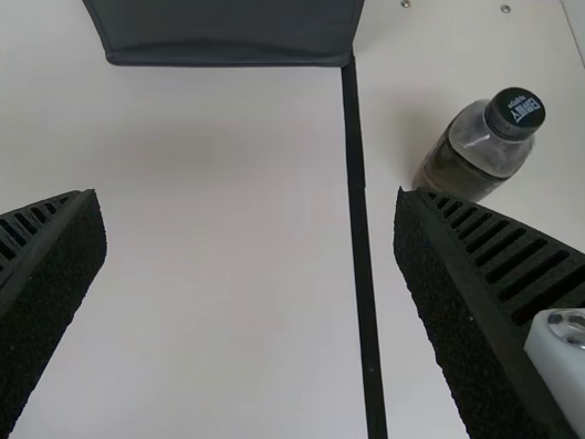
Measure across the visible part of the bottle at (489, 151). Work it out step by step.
Real size: about 6.5 cm
Edges: (450, 123), (515, 170)
Size in pixels = sqrt((515 - 450)^2 + (170 - 123)^2) = 80 px
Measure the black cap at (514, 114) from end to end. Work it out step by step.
Real size: about 4.1 cm
Edges: (496, 133), (533, 95)
Size in pixels = sqrt((533 - 496)^2 + (133 - 95)^2) = 53 px
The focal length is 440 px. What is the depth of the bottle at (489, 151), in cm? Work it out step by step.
Depth = focal length * real size / size in pixels = 440 * 6.5 / 80 = 35.8 cm
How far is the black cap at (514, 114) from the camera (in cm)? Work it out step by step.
Depth = focal length * real size / size in pixels = 440 * 4.1 / 53 = 34.0 cm
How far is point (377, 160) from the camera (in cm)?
48.6
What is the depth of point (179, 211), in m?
0.450
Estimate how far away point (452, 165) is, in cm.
37.6
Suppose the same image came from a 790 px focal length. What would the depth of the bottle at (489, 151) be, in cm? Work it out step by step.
Depth = focal length * real size / size in pixels = 790 * 6.5 / 80 = 64.2 cm
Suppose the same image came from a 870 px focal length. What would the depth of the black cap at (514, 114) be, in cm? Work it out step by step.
Depth = focal length * real size / size in pixels = 870 * 4.1 / 53 = 67.3 cm
